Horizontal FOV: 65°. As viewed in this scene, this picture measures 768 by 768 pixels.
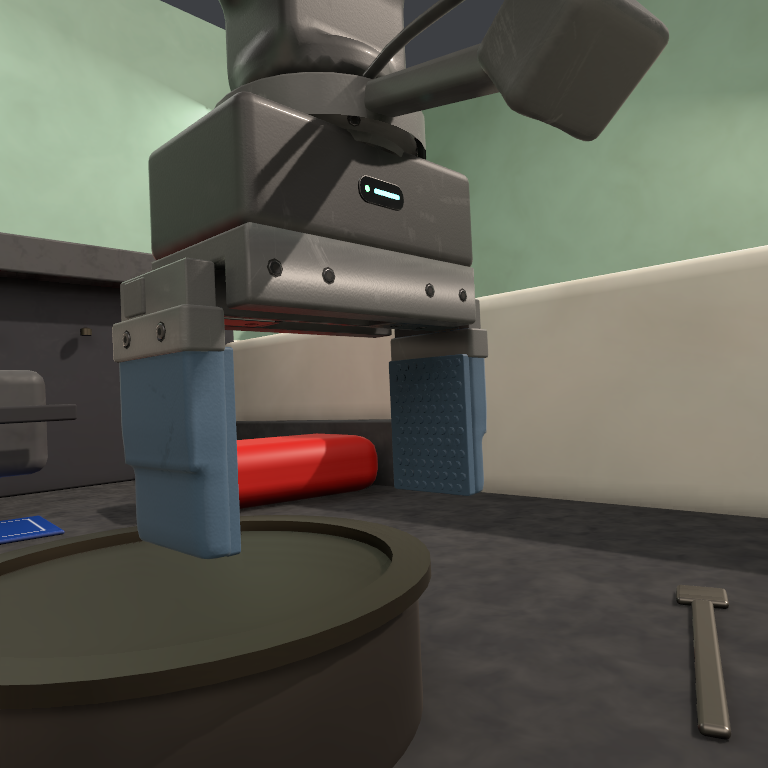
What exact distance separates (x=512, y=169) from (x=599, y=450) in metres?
3.11

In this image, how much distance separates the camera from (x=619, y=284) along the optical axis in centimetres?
110.0

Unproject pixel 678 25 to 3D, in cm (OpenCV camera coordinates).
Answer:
(152.7, -185.9, 312.8)

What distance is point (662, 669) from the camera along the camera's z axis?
45.5 centimetres

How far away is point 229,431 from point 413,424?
0.331ft

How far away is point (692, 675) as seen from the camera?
0.44 m

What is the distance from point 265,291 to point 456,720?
356mm

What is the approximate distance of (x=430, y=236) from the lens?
19.7cm

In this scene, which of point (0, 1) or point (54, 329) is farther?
point (0, 1)

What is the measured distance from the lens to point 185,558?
49.6cm

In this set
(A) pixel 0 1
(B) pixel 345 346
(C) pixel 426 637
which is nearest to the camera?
(C) pixel 426 637

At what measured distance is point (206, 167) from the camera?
0.16 m

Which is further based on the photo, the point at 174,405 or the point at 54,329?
the point at 54,329

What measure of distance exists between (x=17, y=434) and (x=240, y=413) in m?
0.89

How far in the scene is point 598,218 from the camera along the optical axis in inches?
135.60

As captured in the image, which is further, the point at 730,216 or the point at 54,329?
the point at 730,216

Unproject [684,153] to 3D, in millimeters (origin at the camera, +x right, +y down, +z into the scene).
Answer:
(1554, -1192, 3118)

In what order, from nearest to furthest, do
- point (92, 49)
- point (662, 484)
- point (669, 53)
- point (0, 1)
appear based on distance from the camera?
point (662, 484) < point (0, 1) < point (92, 49) < point (669, 53)

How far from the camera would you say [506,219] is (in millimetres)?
3869

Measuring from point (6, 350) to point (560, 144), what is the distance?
3.17 m

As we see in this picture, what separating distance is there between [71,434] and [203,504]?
176.6 cm

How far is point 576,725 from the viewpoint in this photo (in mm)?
385

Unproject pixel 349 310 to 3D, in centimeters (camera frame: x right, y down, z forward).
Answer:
(-1.0, -2.1, 17.1)
